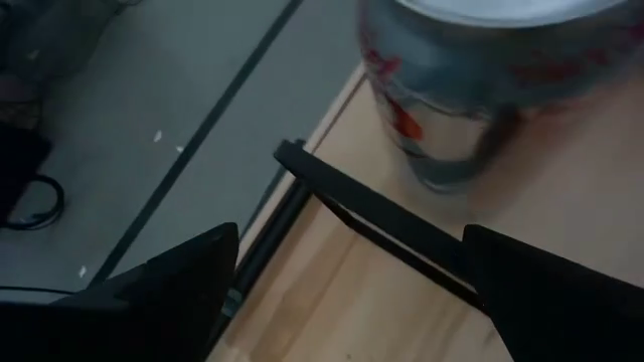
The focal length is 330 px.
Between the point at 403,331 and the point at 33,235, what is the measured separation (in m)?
2.06

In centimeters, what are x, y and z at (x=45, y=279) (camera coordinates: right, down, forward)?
(-131.5, 44.8, 152.2)

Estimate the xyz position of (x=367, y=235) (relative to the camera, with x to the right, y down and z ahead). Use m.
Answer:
(0.041, 0.049, 0.309)

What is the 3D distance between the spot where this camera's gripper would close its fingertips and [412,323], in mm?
206

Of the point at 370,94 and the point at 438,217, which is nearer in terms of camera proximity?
the point at 438,217

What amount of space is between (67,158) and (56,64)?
0.76 metres

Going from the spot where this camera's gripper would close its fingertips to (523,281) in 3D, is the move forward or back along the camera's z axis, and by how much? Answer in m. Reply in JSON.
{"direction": "back", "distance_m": 0.030}

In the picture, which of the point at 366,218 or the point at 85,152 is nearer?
the point at 366,218

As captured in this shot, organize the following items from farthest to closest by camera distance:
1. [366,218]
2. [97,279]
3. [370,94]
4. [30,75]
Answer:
[30,75]
[97,279]
[370,94]
[366,218]

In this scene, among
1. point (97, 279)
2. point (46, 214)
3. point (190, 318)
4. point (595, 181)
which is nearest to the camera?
point (190, 318)

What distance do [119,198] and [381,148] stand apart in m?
1.61

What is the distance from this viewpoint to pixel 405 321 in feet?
0.92

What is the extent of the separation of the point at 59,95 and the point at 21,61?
0.55 meters

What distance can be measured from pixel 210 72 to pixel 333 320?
5.330 ft

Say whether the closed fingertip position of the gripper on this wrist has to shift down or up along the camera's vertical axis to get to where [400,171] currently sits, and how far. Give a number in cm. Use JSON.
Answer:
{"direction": "up", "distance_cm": 3.2}

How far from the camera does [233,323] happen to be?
0.32m

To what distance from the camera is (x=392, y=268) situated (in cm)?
29.6

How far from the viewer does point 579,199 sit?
0.888ft

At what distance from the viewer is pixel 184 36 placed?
70.60 inches

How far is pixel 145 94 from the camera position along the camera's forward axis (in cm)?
173.6

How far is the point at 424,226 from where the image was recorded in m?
0.14

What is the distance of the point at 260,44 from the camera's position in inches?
63.43

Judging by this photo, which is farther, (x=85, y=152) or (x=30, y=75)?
(x=30, y=75)

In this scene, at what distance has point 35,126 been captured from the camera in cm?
191.8

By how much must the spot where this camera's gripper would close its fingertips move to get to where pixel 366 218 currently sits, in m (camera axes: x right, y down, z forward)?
(0.009, -0.004, 0.035)

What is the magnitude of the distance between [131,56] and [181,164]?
86.5 cm

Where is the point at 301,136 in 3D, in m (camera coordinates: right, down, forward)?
(-0.096, -0.202, 1.375)
